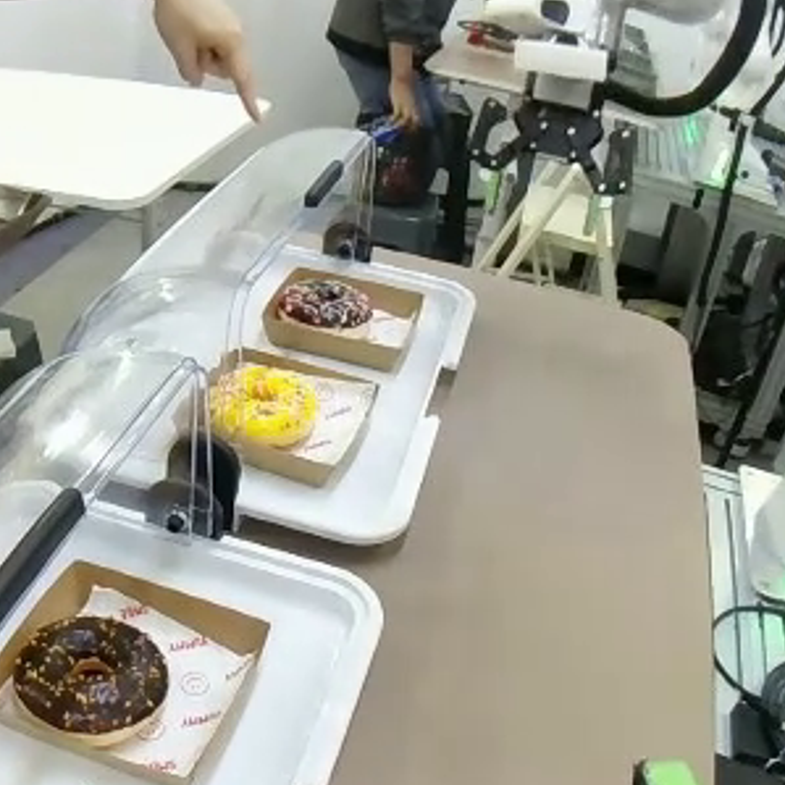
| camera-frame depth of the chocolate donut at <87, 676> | 55.0 centimetres |
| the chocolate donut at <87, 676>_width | 9.1 centimetres |
